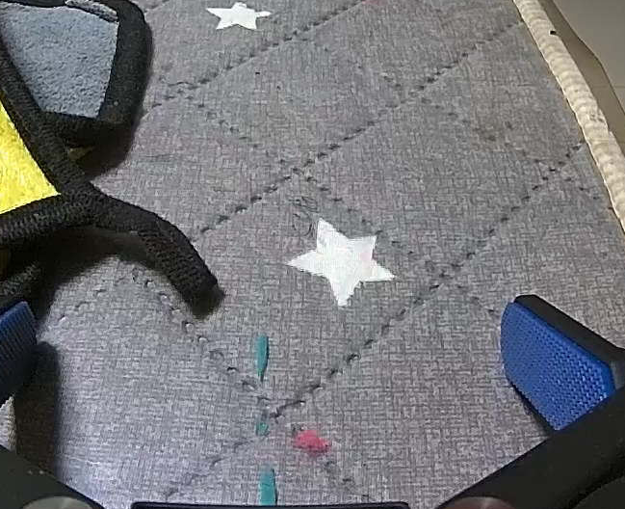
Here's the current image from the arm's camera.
When point (117,411) and point (143,169) are compared by camera distance, the farther is point (143,169).
When point (298,142) and point (547,387) are compared by camera distance, the farther is point (298,142).
When point (38,10) and point (387,496) are compared by camera distance, the farther is point (38,10).
The estimated depth of point (562,341) from the camera is 10.8 centimeters.
Between point (117,411) and point (298,142), the distance is 9.7 centimeters.
Measured point to point, point (387,496) and point (562,341) are 4.7 centimeters apart.
